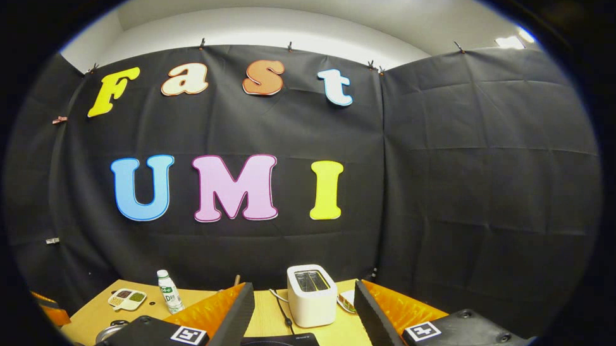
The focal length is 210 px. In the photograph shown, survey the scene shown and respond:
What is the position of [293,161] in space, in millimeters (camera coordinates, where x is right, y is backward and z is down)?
(-63, -905, -57)

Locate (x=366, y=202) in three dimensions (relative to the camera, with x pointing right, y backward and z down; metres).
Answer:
(0.306, -1.015, 0.172)

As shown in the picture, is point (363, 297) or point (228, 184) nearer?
point (363, 297)

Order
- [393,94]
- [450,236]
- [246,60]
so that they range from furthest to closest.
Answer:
1. [393,94]
2. [246,60]
3. [450,236]

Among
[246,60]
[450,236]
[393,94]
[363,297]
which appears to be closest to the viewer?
[363,297]

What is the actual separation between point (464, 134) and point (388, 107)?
0.50 m

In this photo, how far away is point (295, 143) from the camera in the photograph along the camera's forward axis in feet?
2.99

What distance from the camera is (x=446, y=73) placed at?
2.452ft

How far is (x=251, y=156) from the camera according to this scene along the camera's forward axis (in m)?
0.85

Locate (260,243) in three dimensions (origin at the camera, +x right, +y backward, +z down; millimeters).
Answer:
(-213, -836, 354)

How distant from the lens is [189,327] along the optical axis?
5.8cm

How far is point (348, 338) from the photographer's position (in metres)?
0.37

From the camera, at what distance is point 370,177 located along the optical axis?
1033 millimetres

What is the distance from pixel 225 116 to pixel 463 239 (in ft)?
4.00

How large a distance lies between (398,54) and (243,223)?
166.0 centimetres

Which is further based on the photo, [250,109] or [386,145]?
[386,145]

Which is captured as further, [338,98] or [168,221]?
[338,98]

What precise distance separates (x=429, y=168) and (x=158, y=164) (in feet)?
4.08

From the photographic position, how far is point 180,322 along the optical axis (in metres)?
0.06

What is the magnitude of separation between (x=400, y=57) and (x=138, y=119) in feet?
5.63

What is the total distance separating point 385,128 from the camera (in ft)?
3.59

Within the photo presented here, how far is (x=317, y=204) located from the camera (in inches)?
36.54

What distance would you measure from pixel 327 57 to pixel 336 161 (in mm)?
722
